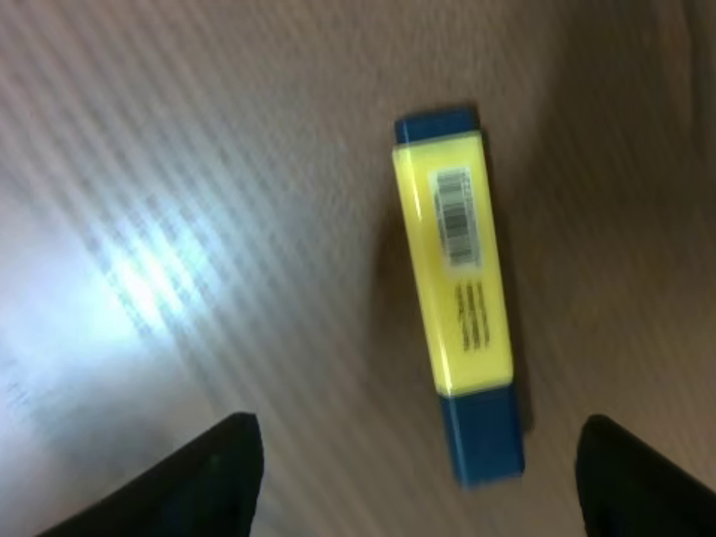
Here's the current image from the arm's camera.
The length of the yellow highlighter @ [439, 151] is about 115 mm.
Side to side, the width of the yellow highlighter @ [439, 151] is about 24 mm.
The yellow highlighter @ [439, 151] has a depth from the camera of 132 mm.
